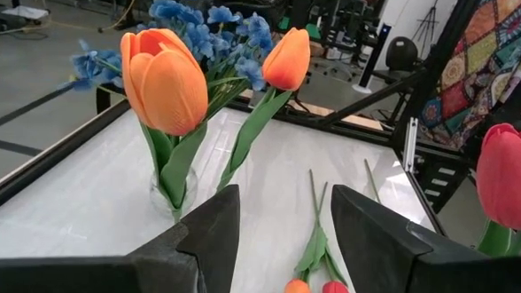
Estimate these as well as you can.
From where this photo was taken, how far away is the orange tulip at (163, 75)? I need it in centimeters. Tell me briefly.
Answer:
Roughly 10 cm from the viewpoint.
How far forward along the approach axis does the leaf at (174, 170) sit relative to the gripper's fingertips? I need it in centimeters. Tell me briefly.
Answer:
5 cm in the pointing direction.
Please report the left/right offset of the red tulip at (509, 158) from the gripper. I need it in centimeters. Tell me briefly.
Answer:
Maybe 9 cm to the right.
Is the orange tulip at (163, 75) to the gripper's left or to its right? Tell me briefly.
Answer:
For the orange tulip at (163, 75), it's left.
